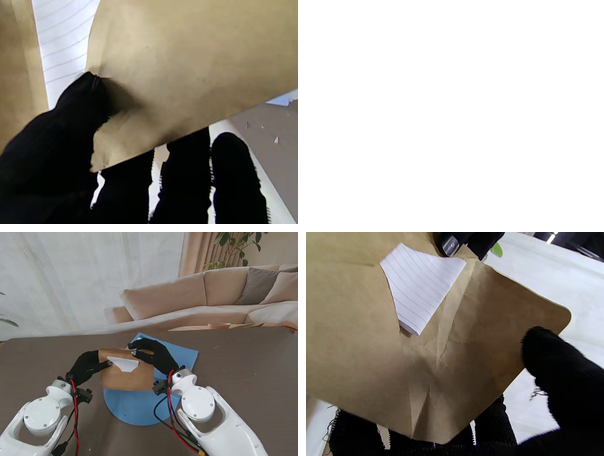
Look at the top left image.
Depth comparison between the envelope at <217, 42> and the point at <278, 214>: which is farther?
The point at <278, 214>.
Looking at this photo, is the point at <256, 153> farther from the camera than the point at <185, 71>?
Yes.
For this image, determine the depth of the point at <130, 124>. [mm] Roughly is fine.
Roughly 117 millimeters.
